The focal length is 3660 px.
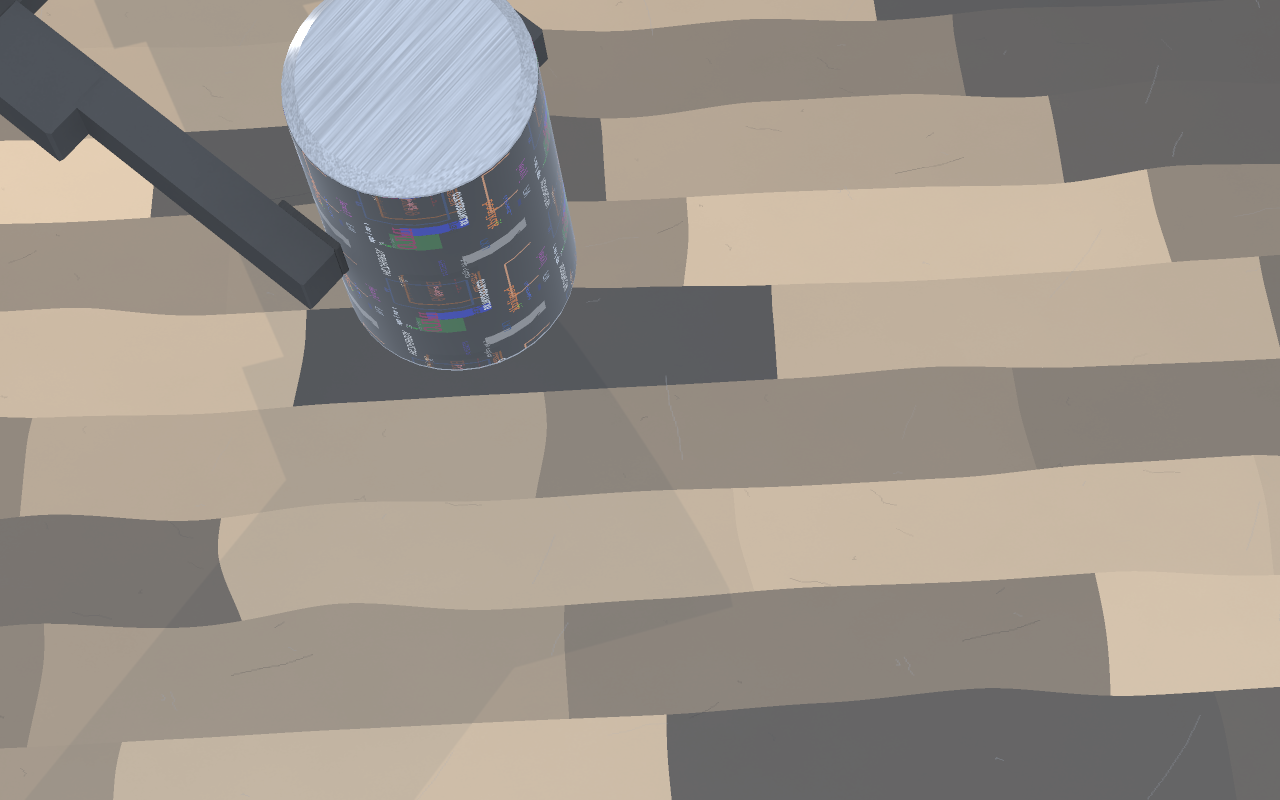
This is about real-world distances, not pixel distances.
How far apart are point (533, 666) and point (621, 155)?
243mm

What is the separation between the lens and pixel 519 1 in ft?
4.424

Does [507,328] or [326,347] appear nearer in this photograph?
[507,328]

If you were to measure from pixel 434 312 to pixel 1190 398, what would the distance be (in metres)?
0.307

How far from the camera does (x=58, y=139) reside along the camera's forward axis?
994mm

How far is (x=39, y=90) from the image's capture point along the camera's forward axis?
0.993m

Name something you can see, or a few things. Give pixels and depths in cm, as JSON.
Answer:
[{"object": "can", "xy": [434, 173], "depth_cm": 91.8}]

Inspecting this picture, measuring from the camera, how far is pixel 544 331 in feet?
3.367

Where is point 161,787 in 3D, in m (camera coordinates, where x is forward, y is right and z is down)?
(1.075, -0.141, 0.114)

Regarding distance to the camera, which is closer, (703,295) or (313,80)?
(313,80)

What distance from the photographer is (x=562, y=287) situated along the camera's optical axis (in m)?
1.020

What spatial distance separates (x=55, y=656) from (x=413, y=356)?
173 mm

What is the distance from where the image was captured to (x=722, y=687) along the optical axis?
1098 mm

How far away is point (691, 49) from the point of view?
52.16 inches

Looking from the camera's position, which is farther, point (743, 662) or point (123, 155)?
point (743, 662)

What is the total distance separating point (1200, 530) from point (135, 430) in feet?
1.125

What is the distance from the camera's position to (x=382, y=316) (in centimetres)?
100.3

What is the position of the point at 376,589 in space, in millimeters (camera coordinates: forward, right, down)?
(1132, -82, 59)
